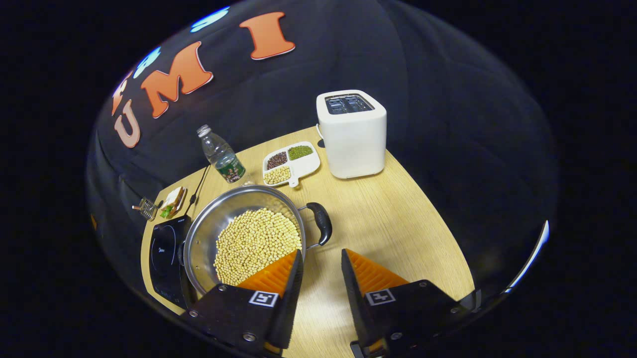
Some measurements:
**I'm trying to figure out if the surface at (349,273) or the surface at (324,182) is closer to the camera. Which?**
The surface at (349,273)

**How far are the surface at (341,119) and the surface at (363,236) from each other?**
209 mm

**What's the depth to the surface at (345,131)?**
232 mm

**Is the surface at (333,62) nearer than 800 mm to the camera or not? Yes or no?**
Yes

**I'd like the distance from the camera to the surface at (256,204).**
298 mm

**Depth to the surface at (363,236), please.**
234 mm

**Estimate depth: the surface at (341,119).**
220 mm

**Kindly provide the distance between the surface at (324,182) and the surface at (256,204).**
151 mm

